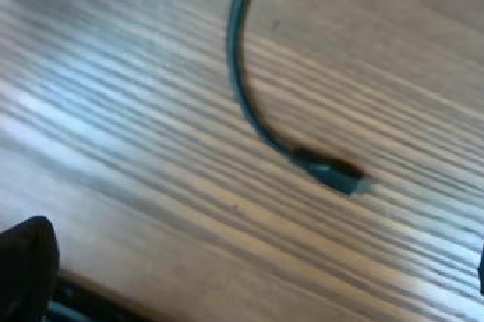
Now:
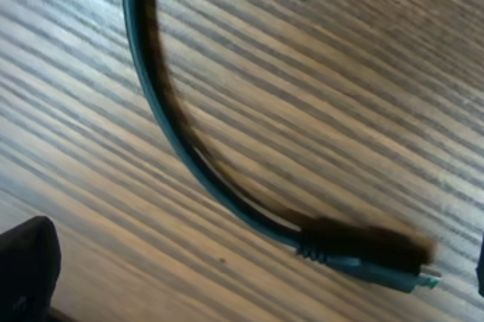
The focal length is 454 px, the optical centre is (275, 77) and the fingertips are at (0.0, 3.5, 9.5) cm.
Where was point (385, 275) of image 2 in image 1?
[341, 178]
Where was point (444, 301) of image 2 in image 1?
[377, 204]
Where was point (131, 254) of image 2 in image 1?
[169, 216]
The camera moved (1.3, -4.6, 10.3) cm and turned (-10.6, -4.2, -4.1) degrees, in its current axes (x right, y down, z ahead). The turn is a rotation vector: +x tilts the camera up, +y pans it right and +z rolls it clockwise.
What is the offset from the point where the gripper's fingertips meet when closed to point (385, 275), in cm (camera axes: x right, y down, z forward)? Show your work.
Match in image 1: (341, 178)
Lens distortion: small
Corrected for the turn = (341, 178) rotated by (10.6, 4.2, 4.1) degrees = (369, 99)
Disparity in y = 99 - 275 = -176 px
Pixels from centre = 99 - 77 = 22 px
Depth = (focal length * move down - pixels from centre * move ahead) / disparity = (454 * (-4.6) - 22 * 10.3) / (-176) = (-2088.4 - 226.6) / (-176) = -2315 / (-176) = 13.2 cm
Right of the camera = (x - centre x) * depth / focal length = (385 - 275) * 13.2 / 454 = 3.2 cm
Down from the camera = (y - centre y) * depth / focal length = (275 - 77) * 13.2 / 454 = 5.8 cm
From the fingertips = (right, down, depth) - fingertips = (3.2, 5.8, 13.2) - (0.0, 3.5, 9.5) = (3.2, 2.3, 3.7) cm
Between the fingers? no
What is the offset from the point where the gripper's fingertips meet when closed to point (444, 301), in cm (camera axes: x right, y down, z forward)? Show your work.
Match in image 1: (377, 204)
Lens distortion: small
Corrected for the turn = (377, 204) rotated by (10.6, 4.2, 4.1) degrees = (402, 126)
Disparity in y = 126 - 301 = -175 px
Pixels from centre = 126 - 77 = 49 px
Depth = (focal length * move down - pixels from centre * move ahead) / disparity = (454 * (-4.6) - 49 * 10.3) / (-175) = (-2088.4 - 504.7) / (-175) = -2593.1 / (-175) = 14.8 cm
Right of the camera ~ 5.6 cm
Down from the camera ~ 7.4 cm
From the fingertips = (right, down, depth) - fingertips = (5.6, 7.4, 14.8) - (0.0, 3.5, 9.5) = (5.6, 3.9, 5.3) cm
Between the fingers? no
